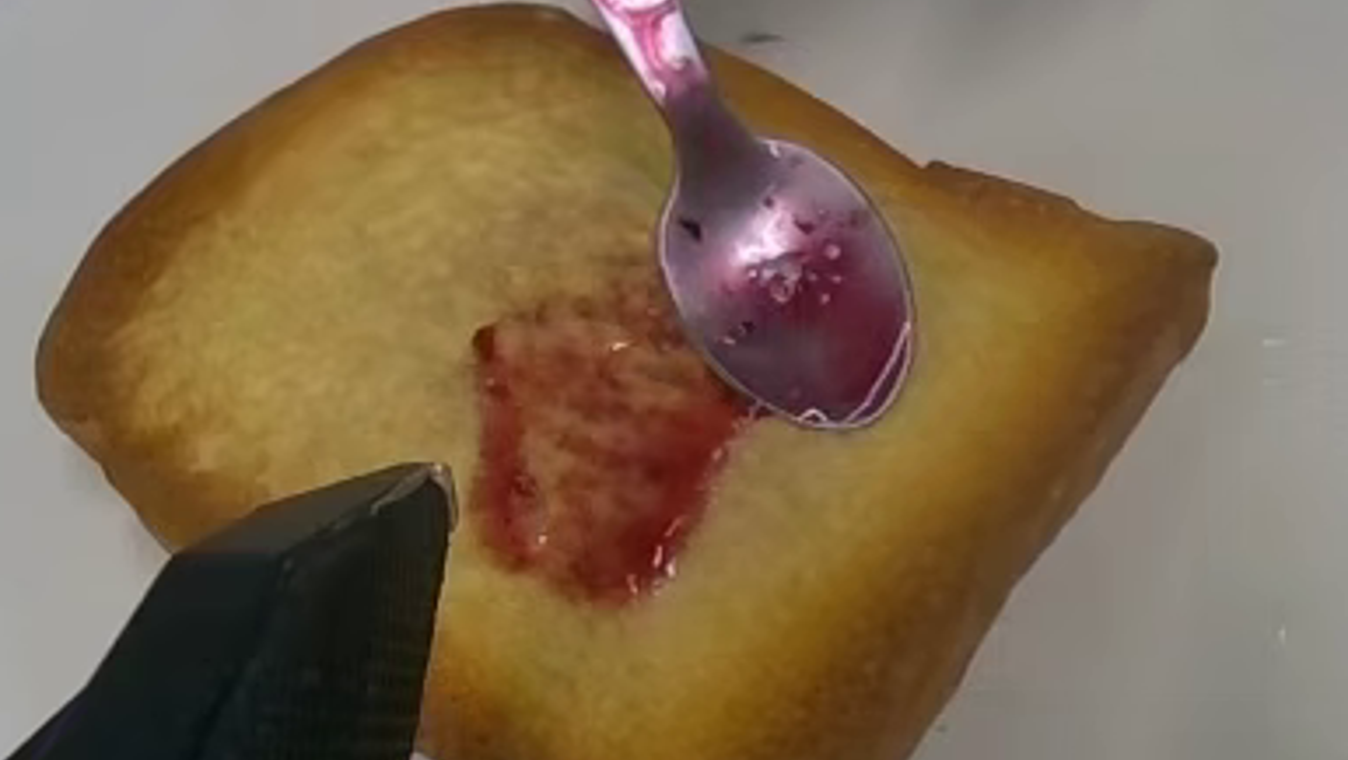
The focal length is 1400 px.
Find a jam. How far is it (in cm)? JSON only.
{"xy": [610, 429], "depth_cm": 16.9}
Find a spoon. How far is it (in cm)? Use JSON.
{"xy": [782, 264], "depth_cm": 16.8}
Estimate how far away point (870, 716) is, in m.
0.15
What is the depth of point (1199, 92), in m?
0.23
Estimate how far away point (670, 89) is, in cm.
17.2
